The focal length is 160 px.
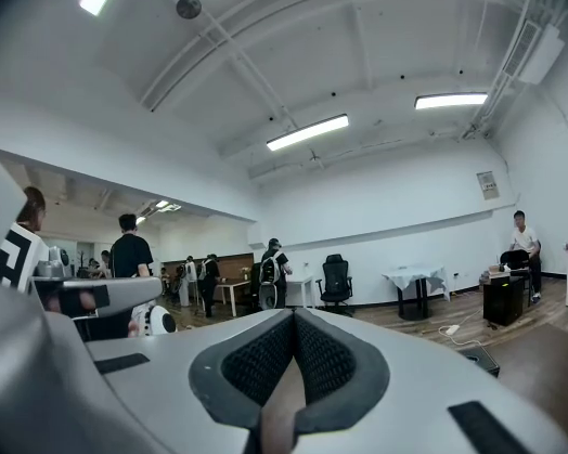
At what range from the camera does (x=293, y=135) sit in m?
2.20

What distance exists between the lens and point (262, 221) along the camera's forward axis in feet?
13.71

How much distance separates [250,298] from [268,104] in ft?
13.16

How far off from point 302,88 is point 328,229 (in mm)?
2607

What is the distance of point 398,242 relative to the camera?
2.72 metres

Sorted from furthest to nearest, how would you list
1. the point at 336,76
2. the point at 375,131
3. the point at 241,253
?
the point at 241,253 → the point at 375,131 → the point at 336,76

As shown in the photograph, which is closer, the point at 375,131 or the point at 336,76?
the point at 336,76

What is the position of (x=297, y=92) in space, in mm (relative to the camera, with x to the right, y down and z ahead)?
(181, -2030, 2064)

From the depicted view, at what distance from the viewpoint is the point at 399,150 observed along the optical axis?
9.145 feet

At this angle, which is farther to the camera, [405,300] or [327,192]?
[327,192]

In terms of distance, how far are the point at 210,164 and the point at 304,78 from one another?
7.183ft

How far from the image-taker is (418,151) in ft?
8.48

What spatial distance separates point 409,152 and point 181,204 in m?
4.39

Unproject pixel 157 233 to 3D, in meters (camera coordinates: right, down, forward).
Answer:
(-5.564, 0.288, 6.304)

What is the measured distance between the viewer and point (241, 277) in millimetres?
4323

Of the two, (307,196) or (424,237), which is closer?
(424,237)

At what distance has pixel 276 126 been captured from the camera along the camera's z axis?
2663 millimetres

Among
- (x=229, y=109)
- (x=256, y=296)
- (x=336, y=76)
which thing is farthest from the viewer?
(x=256, y=296)

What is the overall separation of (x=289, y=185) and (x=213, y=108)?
2342mm

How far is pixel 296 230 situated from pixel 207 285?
2474mm

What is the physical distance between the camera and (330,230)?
3.36 meters

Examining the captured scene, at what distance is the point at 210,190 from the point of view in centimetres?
286.3

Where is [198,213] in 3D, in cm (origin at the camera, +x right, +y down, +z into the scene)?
(-287.0, -43.5, 522.7)
